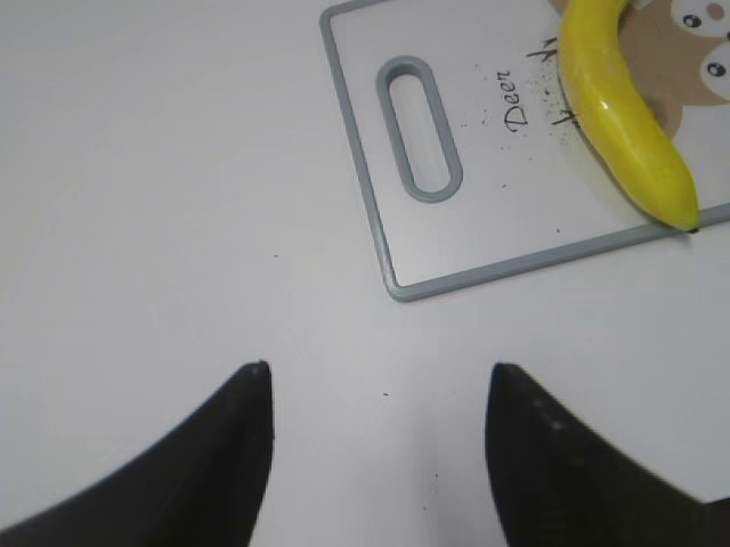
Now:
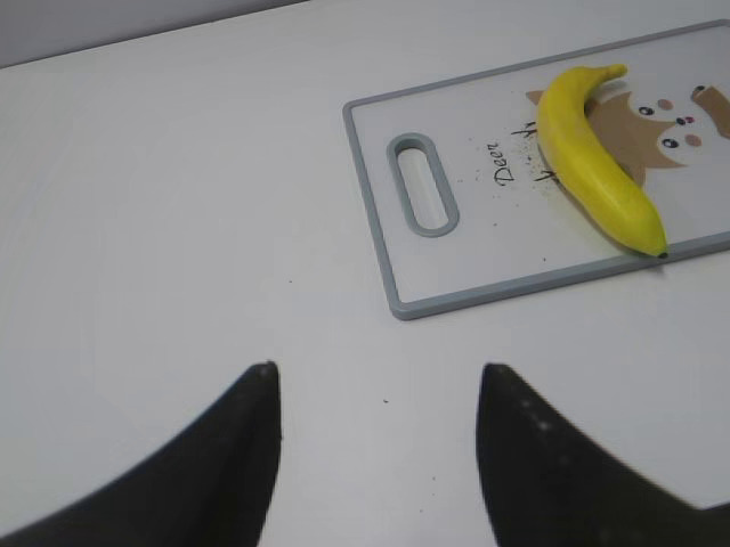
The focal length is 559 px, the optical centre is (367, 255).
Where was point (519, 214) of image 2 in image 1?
[532, 171]
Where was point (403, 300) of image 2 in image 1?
[401, 282]
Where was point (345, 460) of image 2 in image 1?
[347, 459]
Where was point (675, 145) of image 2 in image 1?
[722, 72]
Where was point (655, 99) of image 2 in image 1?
[703, 5]
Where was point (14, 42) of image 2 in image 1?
out of view
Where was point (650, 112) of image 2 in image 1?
[697, 22]
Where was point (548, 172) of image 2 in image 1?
[567, 113]
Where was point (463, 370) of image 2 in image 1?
[466, 361]
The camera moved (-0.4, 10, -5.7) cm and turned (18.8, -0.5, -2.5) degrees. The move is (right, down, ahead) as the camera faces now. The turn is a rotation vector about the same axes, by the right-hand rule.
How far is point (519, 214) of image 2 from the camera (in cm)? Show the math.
Same point in image 1: (532, 171)
Lens distortion: small
With the camera's turn undone = (532, 171) rotated by (-18.8, 0.5, 2.5) degrees = (538, 364)
Disparity in y = 364 - 214 = 150 px
Pixels from centre = 364 - 255 = 109 px
Depth = (focal length × move down - pixels from centre × move ahead) / disparity = (559 × 10 - 109 × (-5.7)) / 150 = (5590 - (-621.3)) / 150 = 6211.3 / 150 = 41.4 cm
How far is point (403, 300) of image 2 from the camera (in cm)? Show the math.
Same point in image 1: (401, 282)
Lens distortion: small
With the camera's turn undone = (401, 282) rotated by (-18.8, 0.5, 2.5) degrees = (403, 478)
Disparity in y = 478 - 300 = 178 px
Pixels from centre = 478 - 255 = 223 px
Depth = (focal length × move down - pixels from centre × move ahead) / disparity = (559 × 10 - 223 × (-5.7)) / 178 = (5590 - (-1271.1)) / 178 = 6861.1 / 178 = 38.5 cm
